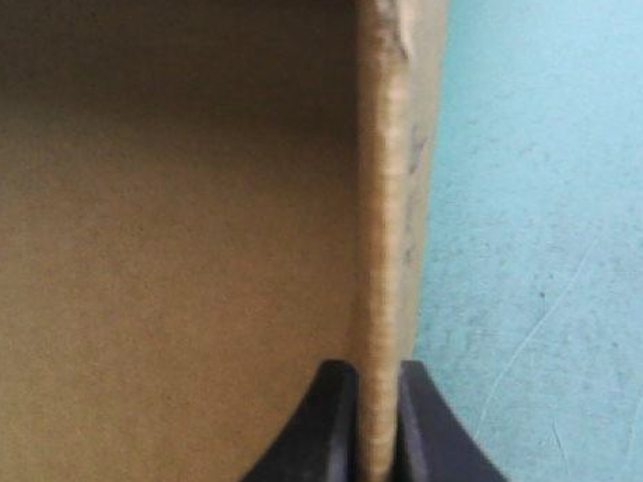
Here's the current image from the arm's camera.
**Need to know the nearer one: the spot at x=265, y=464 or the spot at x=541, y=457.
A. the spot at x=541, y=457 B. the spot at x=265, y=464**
B

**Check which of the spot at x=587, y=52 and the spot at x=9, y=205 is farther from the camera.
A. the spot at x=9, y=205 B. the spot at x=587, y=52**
B

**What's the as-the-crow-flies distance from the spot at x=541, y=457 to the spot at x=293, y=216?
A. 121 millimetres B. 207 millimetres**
A

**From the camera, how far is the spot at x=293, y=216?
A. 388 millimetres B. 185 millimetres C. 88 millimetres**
B

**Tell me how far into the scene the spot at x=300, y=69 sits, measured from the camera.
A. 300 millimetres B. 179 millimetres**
B

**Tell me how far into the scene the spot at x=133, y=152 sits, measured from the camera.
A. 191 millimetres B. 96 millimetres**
A

